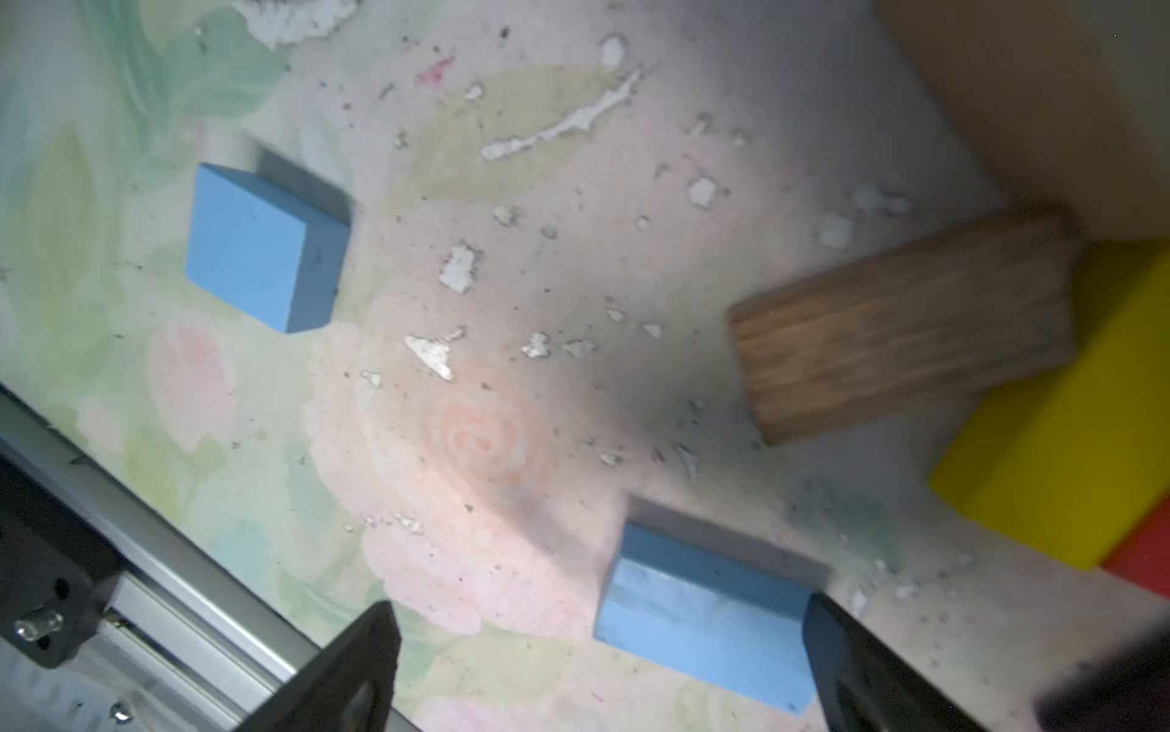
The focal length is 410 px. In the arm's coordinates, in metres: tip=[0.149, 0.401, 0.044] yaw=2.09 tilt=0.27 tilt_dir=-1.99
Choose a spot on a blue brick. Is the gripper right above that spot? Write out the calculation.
Blue brick: at (713, 618)
Spot straight below the gripper: (604, 564)
Error right in the image ≈ 0.029 m
Error up in the image ≈ -0.010 m
Image right, in the arm's axes = (cos(yaw), sin(yaw)) = (cos(2.09), sin(2.09)) = (-0.496, 0.868)
Image up, in the arm's axes = (-sin(yaw), cos(yaw)) = (-0.868, -0.496)
Move = error right × image right + error up × image up = 0.029 × (-0.496, 0.868) + (-0.010) × (-0.868, -0.496) = (-0.006, 0.030) m
Target = tip + move = (0.149, 0.401) + (-0.006, 0.030) = (0.143, 0.431) m
Length of the move = √((-0.006)² + 0.030²) = 0.031 m
Lined up (within 0.02 m)? 0.031 ≥ 0.02, so no
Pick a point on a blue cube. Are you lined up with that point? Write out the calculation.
Blue cube: at (265, 247)
Spot straight below the gripper: (604, 564)
Error right in the image ≈ -0.083 m
Error up in the image ≈ 0.077 m
Image right, in the arm's axes = (cos(yaw), sin(yaw)) = (cos(2.09), sin(2.09)) = (-0.496, 0.868)
Image up, in the arm's axes = (-sin(yaw), cos(yaw)) = (-0.868, -0.496)
Move = error right × image right + error up × image up = -0.083 × (-0.496, 0.868) + 0.077 × (-0.868, -0.496) = (-0.026, -0.110) m
Target = tip + move = (0.149, 0.401) + (-0.026, -0.110) = (0.123, 0.291) m
Length of the move = √((-0.026)² + (-0.110)²) = 0.113 m
Lined up (within 0.02 m)? 0.113 ≥ 0.02, so no
